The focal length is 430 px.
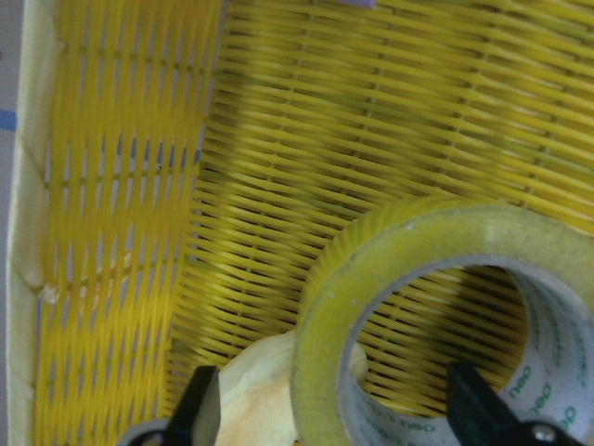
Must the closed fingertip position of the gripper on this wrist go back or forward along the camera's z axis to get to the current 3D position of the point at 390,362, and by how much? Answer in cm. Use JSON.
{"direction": "forward", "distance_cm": 3.8}

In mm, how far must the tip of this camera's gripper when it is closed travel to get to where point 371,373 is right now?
48

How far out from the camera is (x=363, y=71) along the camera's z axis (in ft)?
0.56

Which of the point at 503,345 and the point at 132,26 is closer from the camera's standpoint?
the point at 132,26

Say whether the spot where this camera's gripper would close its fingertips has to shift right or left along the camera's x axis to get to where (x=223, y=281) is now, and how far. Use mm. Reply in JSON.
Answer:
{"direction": "left", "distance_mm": 48}

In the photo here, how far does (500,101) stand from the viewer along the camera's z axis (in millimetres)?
161

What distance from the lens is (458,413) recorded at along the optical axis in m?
0.12

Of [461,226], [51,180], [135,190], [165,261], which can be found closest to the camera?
[461,226]

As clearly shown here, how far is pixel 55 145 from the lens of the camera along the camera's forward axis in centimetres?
14.9

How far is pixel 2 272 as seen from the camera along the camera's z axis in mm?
252

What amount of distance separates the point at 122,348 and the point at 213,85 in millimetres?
127

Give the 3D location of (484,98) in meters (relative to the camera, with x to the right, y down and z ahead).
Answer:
(0.070, -0.047, 0.163)

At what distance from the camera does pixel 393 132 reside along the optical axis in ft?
0.57

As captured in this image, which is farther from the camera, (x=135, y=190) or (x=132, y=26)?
(x=135, y=190)

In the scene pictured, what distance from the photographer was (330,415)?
0.434 feet

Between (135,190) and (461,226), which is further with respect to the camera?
(135,190)

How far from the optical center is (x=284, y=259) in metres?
0.20

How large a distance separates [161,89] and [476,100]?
0.12 meters

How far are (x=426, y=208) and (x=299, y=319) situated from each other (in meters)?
0.05

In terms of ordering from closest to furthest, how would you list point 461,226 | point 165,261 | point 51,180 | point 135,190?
point 461,226 → point 51,180 → point 135,190 → point 165,261

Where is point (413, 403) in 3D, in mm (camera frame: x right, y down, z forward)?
(53, 84, 200)

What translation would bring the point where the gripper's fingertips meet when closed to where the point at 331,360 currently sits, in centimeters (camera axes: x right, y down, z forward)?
(-0.2, -1.6, -3.0)

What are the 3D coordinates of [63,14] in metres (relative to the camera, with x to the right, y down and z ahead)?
(-0.075, -0.067, 0.137)

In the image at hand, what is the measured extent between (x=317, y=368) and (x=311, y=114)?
0.10 metres

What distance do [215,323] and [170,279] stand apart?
0.103ft

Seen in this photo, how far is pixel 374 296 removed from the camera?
0.415 feet

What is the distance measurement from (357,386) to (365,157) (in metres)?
0.09
